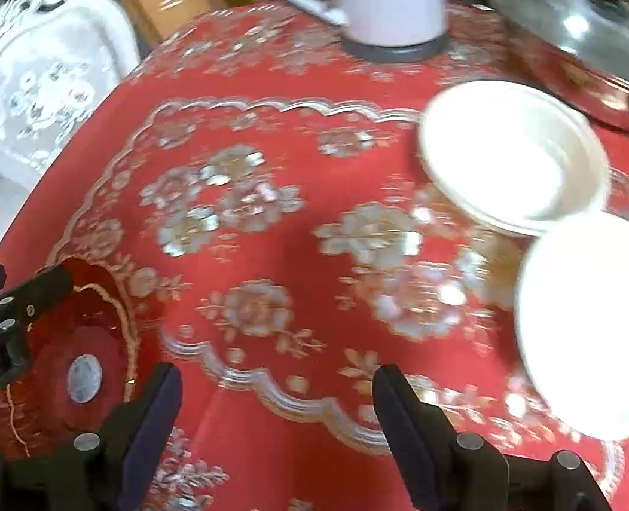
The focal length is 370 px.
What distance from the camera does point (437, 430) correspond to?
8.2 centimetres

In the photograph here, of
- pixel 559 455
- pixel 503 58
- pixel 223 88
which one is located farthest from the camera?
pixel 223 88

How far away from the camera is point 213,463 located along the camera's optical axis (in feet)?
0.690

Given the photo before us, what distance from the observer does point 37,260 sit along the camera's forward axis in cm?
35.5

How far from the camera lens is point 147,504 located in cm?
20.0

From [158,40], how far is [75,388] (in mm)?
1289

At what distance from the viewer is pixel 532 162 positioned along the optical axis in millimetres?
267

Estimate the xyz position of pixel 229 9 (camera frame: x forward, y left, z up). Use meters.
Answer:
(0.579, 0.149, 0.477)

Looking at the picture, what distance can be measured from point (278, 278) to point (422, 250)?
0.348 feet

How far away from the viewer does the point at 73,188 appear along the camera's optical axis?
1.328 feet

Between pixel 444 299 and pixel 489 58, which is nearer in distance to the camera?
pixel 444 299

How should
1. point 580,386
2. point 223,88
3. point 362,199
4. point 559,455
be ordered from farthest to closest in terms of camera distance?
point 223,88
point 362,199
point 580,386
point 559,455

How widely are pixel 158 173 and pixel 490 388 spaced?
36.6 centimetres

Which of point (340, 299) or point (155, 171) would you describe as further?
point (155, 171)

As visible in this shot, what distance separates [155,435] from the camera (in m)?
0.085

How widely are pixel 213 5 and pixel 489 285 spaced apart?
1110 millimetres

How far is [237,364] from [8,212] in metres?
2.659

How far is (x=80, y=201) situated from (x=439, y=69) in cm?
44.7

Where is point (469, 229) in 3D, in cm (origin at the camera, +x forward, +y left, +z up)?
(25.4, -11.4, 2.0)

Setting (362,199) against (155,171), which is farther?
(155,171)

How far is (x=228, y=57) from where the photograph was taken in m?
0.463

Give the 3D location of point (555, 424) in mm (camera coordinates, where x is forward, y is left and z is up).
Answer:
(176, -154, -101)

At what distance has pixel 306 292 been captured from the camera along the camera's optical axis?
0.259 meters
